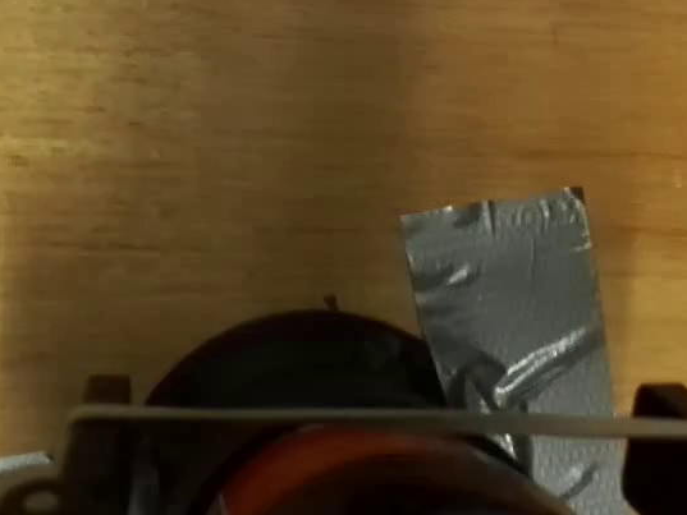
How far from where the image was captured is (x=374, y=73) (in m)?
0.241

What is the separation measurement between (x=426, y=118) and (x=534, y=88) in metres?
0.028

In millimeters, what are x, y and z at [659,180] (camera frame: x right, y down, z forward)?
(79, -20, 255)

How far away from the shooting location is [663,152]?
0.255m

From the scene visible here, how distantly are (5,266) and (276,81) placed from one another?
8.3 centimetres

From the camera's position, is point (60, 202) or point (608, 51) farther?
point (608, 51)

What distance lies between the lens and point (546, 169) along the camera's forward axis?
0.250 m

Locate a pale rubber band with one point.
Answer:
(329,418)

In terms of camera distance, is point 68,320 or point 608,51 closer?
point 68,320

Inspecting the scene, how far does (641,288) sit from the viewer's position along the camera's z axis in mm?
256

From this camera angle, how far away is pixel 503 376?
0.248 metres

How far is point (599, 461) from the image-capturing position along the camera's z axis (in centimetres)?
25.1

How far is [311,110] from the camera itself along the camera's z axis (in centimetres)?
23.9

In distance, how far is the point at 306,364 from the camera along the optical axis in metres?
0.224

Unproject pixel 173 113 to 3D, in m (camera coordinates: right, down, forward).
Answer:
(-0.043, -0.036, 0.233)

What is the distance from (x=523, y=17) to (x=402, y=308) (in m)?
0.080
